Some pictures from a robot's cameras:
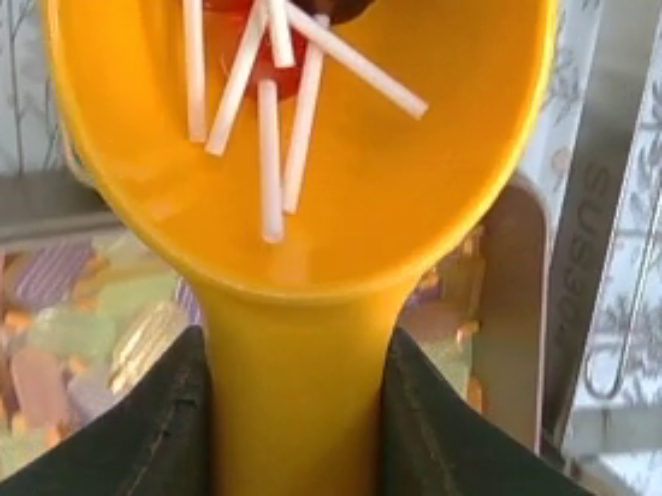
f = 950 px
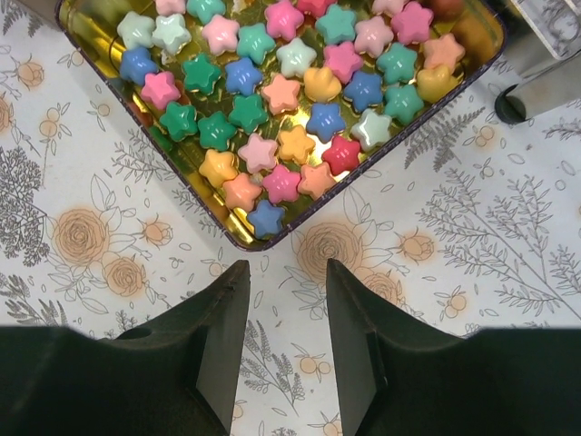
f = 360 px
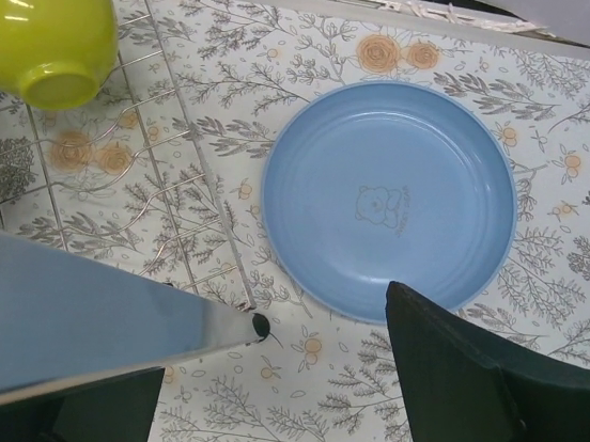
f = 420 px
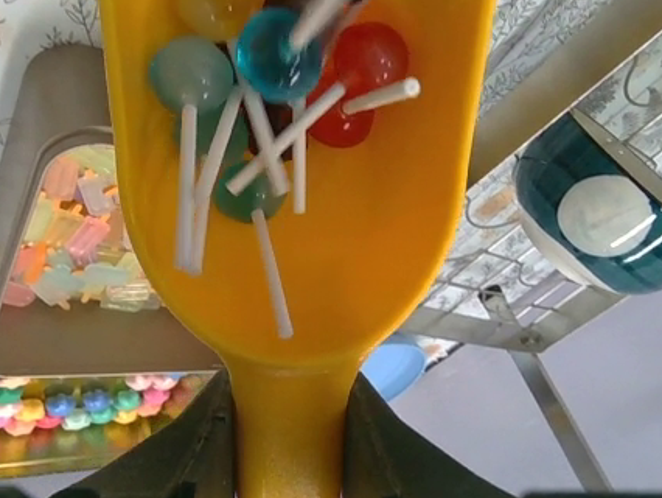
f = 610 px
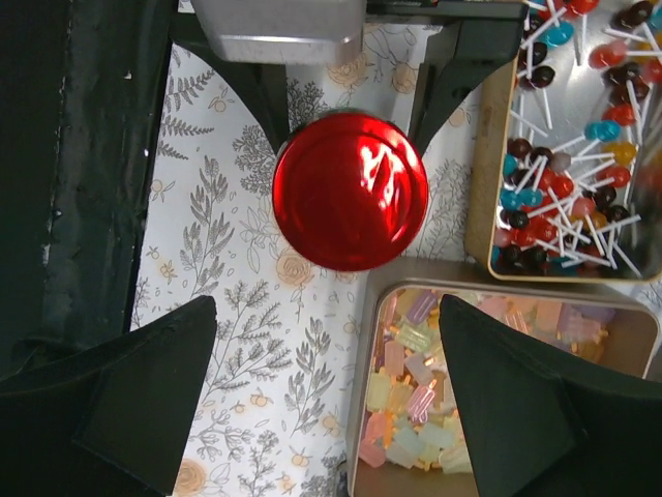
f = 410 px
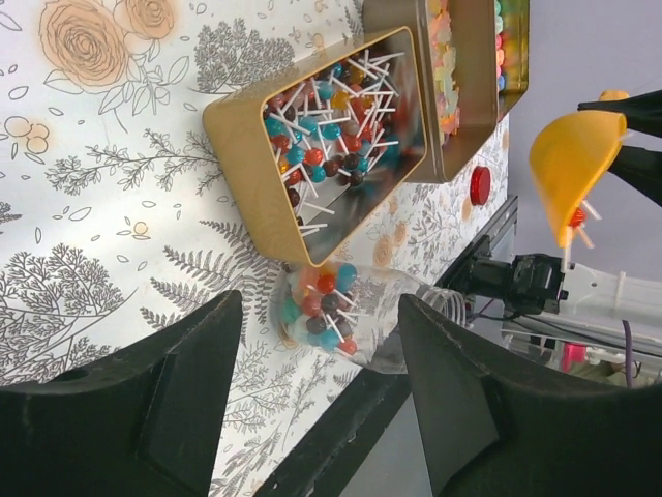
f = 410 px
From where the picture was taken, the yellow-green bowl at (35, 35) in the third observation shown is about 26.4 cm away.
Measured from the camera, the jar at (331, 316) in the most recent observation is 29.3 cm away.
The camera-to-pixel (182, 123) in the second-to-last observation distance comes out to 27.9 cm.
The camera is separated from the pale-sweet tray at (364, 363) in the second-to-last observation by 28.6 cm.
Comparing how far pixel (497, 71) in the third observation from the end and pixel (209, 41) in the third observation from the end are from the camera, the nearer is pixel (209, 41) in the third observation from the end.
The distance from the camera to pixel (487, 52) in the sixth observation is 47.4 cm.
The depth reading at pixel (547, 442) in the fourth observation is 67.0 cm.
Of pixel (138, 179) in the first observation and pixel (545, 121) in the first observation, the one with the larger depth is pixel (545, 121) in the first observation.
